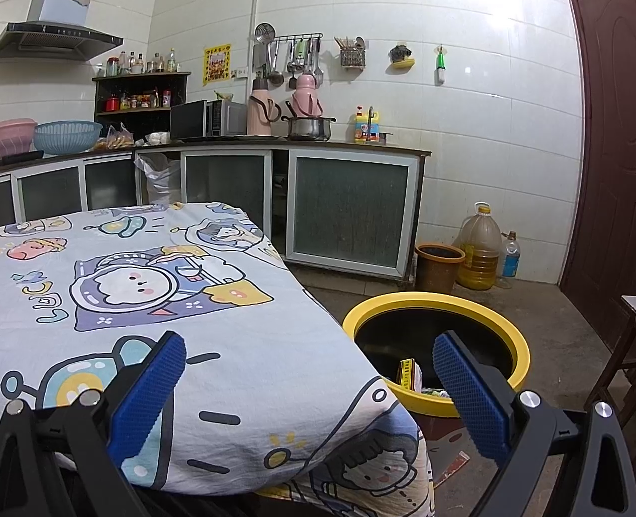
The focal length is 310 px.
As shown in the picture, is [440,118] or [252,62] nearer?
[440,118]

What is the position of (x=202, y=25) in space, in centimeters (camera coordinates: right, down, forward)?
(-93.7, -188.5, 184.2)

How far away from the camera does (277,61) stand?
1808mm

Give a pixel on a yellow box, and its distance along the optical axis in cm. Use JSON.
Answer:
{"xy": [407, 369], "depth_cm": 49.5}

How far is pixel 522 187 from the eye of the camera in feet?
5.36

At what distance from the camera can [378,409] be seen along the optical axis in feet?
0.77

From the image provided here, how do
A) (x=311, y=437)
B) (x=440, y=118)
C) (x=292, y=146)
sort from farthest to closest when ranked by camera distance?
(x=440, y=118) → (x=292, y=146) → (x=311, y=437)

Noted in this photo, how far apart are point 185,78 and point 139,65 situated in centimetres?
45.0

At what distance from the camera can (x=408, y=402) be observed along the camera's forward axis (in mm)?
283

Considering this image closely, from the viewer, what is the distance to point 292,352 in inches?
10.88

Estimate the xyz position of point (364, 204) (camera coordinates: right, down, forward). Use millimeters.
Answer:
(218, -254, 1423)

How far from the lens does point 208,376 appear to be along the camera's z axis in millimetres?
228

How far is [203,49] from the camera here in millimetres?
1914

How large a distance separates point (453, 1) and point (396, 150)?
1320 mm

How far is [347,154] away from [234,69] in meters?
1.31

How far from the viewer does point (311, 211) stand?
151.1 centimetres

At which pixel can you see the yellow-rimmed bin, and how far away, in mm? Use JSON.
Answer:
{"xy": [436, 306], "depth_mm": 497}

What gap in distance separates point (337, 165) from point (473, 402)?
1.40 metres

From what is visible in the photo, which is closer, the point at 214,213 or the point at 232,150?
the point at 214,213
